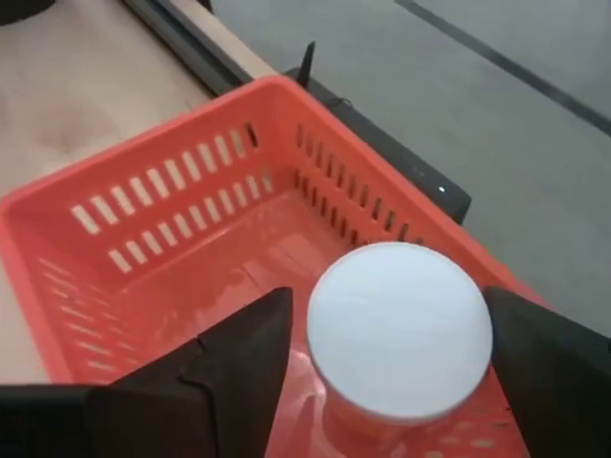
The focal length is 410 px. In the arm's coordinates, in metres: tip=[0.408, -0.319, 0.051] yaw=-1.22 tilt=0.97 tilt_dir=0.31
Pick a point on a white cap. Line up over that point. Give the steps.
White cap: pixel (400, 327)
Where the gripper would land: (388, 302)
Error right in the picture ≈ 0.000 m
Error up in the picture ≈ -0.012 m
Picture right, in the arm's axes = (cos(yaw), sin(yaw)) = (cos(-1.22), sin(-1.22)) = (0.344, -0.939)
Picture up, in the arm's axes = (-sin(yaw), cos(yaw)) = (0.939, 0.344)
Move = error right × picture right + error up × picture up = 0.000 × (0.344, -0.939) + (-0.012) × (0.939, 0.344) = (-0.011, -0.004) m
New position = tip + move = (0.408, -0.319) + (-0.011, -0.004) = (0.397, -0.323) m
Length of the move = √((-0.011)² + (-0.004)²) = 0.012 m
Already lined up (within 0.02 m)? 0.012 < 0.02, so yes
